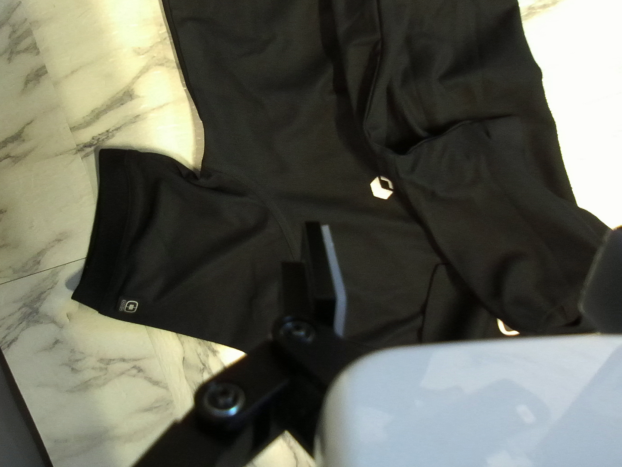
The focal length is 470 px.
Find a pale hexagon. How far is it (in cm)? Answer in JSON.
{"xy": [382, 186], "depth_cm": 41.8}
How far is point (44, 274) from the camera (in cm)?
46.2
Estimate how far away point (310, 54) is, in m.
0.40
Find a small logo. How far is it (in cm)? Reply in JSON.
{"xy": [129, 305], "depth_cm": 45.3}
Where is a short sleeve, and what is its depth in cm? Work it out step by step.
Position in the image: (175, 242)
Edge pixels: (164, 329), (202, 177)
Size in pixels = √((202 - 164)² + (329 - 177)²) = 157 px
Physical size ≈ 15.3 cm
Depth = focal length · physical size / size in pixels = 470 · 15.3 / 157 = 45.8 cm
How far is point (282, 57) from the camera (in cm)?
40.3
